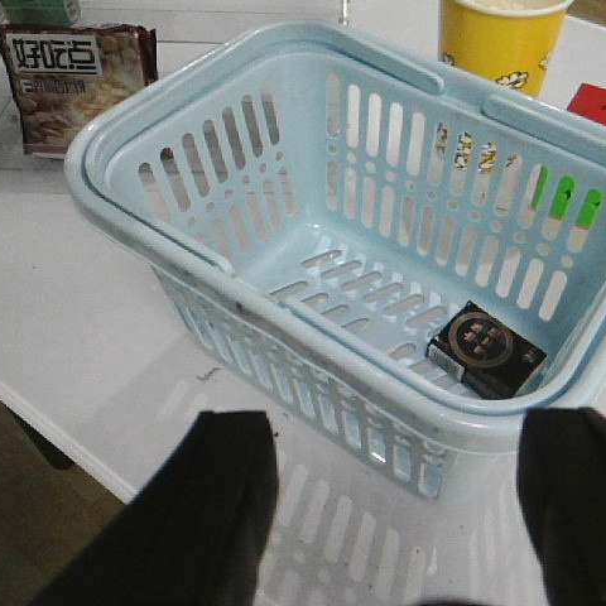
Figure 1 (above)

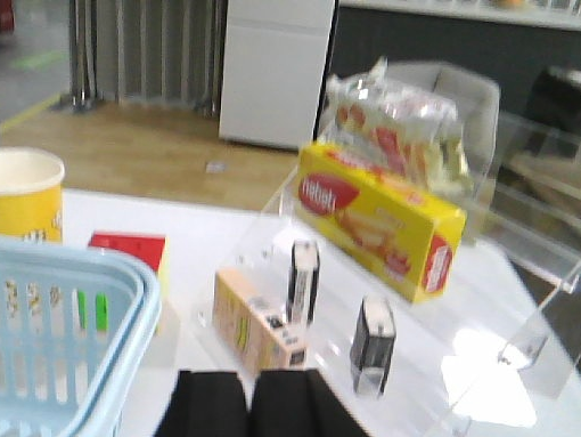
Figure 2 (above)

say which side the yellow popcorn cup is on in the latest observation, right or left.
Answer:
Left
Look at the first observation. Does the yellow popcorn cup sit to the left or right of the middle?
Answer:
Right
